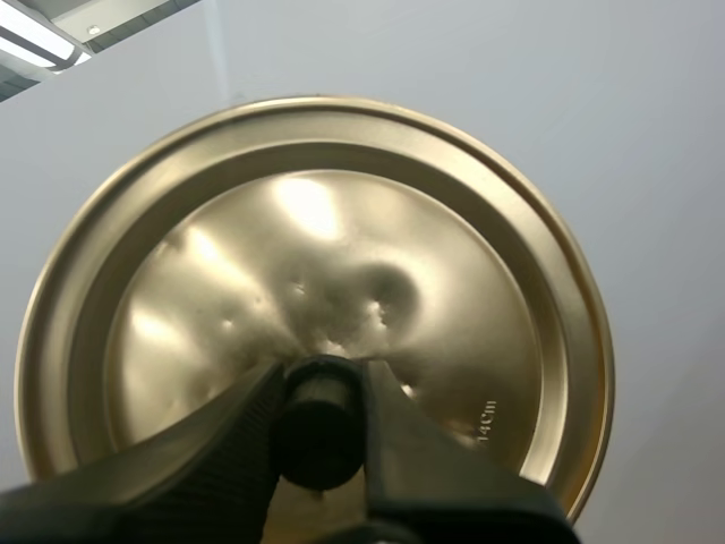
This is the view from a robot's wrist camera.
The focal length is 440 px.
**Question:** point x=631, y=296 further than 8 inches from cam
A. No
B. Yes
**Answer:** B

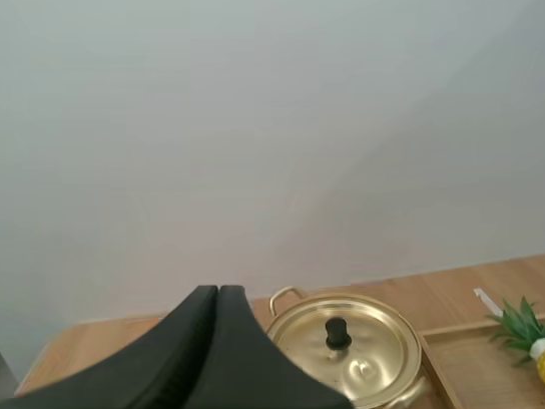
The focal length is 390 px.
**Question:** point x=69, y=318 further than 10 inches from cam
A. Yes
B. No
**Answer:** A

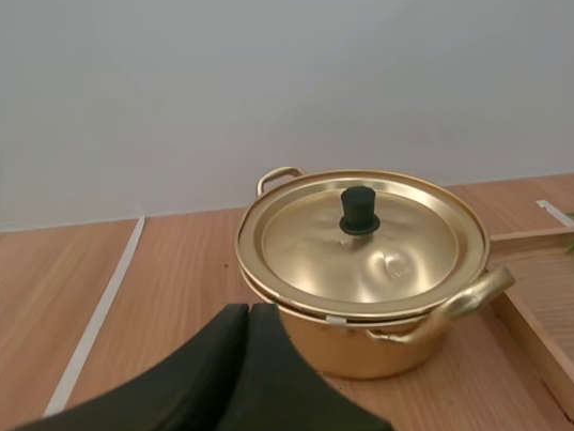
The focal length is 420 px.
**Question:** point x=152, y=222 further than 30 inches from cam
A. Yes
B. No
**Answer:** B

